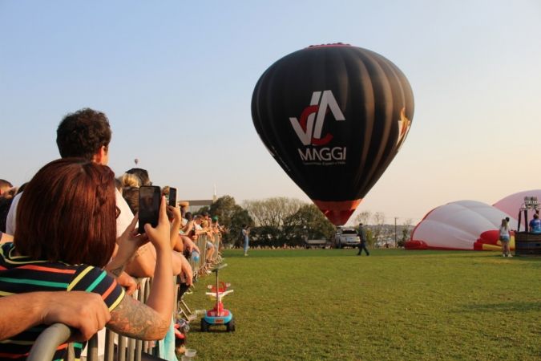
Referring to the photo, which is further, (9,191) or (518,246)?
(518,246)

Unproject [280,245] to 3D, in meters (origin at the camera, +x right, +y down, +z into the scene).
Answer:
(0.98, 6.67, 55.56)

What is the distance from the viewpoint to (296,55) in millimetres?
16891

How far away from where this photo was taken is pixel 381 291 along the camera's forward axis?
9.97m

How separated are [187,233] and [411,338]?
271cm

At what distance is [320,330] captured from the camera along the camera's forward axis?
6.47 meters

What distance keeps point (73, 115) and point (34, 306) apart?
77.9 inches

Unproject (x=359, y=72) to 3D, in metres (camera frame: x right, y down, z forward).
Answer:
(2.60, -3.14, 15.88)

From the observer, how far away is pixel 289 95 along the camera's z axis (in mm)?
15984

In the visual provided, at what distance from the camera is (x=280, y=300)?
29.3 feet

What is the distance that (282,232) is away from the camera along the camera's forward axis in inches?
2295

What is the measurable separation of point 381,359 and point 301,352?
2.58 ft

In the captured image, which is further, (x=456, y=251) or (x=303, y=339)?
(x=456, y=251)

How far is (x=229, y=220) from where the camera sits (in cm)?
5659

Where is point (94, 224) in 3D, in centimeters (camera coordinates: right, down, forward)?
(-50, 12, 154)

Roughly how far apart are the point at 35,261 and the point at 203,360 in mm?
3941

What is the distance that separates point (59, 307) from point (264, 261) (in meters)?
17.9

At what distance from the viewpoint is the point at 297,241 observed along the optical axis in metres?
57.0

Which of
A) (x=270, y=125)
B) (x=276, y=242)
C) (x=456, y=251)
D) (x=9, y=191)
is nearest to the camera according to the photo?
(x=9, y=191)

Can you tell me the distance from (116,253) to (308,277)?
36.4 ft

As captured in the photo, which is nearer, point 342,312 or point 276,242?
point 342,312

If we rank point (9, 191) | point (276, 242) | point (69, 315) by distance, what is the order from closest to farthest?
point (69, 315) < point (9, 191) < point (276, 242)

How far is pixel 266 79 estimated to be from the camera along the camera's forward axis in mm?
16844
